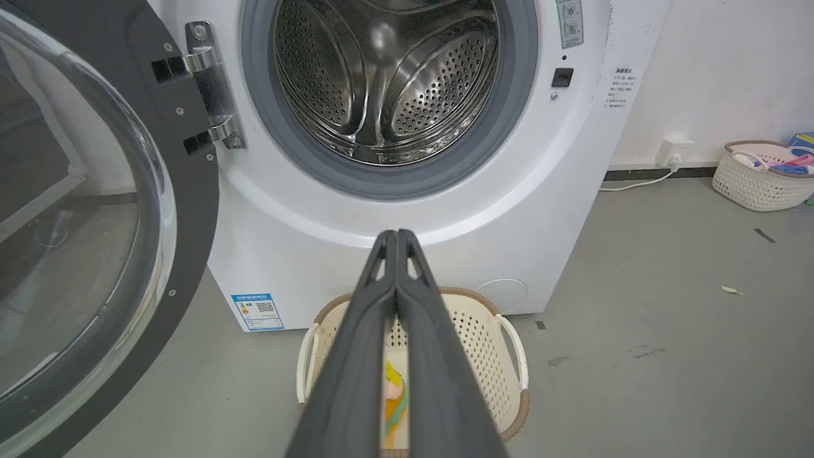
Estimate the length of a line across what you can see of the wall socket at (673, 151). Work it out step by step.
True size ≈ 10.4 cm
Edge pixels: (666, 167), (681, 136)
Size in the image = √((681 − 666)² + (167 − 136)²) = 34 px
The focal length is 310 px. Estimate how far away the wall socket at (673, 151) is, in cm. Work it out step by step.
Distance from the camera = focal length × true size ÷ size in the image = 310 × 10.4 ÷ 34 = 94.8 cm
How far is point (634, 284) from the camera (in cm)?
71.8
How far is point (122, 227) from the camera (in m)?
0.28
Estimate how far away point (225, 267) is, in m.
0.49
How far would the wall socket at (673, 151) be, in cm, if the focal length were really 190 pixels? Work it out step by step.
Distance from the camera = focal length × true size ÷ size in the image = 190 × 10.4 ÷ 34 = 58.1 cm
